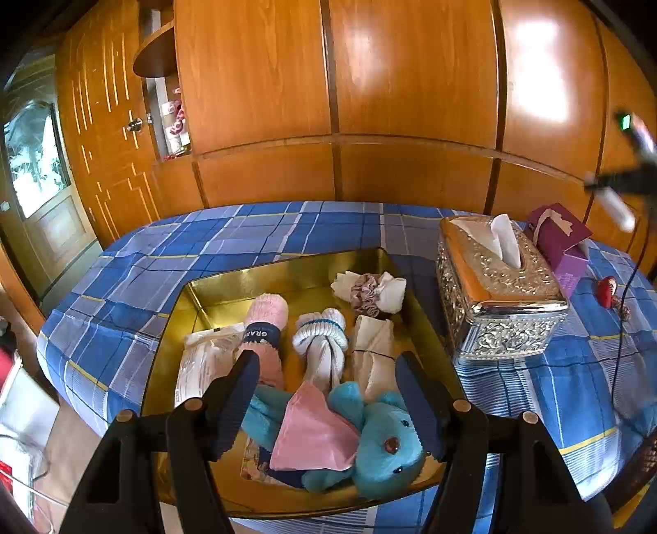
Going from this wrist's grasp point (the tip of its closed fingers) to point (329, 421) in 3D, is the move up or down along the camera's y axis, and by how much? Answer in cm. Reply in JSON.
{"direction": "down", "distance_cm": 5.3}

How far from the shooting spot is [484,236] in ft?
0.638

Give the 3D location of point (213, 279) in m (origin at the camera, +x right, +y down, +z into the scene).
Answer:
(-0.149, -0.010, 0.310)

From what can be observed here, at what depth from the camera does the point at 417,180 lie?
0.512 metres

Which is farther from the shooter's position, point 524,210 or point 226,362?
point 524,210

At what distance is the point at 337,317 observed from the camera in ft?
0.832

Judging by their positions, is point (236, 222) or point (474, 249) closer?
point (474, 249)

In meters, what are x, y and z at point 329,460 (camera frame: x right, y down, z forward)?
(0.002, 0.114, 0.138)

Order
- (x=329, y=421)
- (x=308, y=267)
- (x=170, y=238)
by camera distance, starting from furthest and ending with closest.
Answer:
(x=170, y=238) → (x=308, y=267) → (x=329, y=421)

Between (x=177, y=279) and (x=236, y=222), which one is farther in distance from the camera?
(x=236, y=222)

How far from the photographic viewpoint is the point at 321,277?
335mm

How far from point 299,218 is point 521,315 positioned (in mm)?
438

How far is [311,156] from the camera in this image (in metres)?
0.517

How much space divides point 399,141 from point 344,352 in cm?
45.8

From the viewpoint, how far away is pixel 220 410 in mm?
70

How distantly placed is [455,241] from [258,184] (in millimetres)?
501

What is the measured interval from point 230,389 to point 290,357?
185mm

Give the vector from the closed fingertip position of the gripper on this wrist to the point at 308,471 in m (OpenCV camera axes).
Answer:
(-0.012, 0.095, 0.012)

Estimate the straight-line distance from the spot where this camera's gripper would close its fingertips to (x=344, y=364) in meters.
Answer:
0.120

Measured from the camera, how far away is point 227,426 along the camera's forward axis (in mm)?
71

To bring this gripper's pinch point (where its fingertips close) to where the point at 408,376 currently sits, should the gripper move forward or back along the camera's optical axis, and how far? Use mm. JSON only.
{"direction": "back", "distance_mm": 37}

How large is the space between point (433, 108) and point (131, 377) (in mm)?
700

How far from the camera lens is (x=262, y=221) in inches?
20.24

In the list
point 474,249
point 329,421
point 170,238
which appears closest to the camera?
point 329,421

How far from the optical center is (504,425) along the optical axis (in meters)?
0.062

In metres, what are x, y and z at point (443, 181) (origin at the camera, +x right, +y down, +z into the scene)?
(0.268, -0.242, 0.498)

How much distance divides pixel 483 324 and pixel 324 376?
5.60 inches
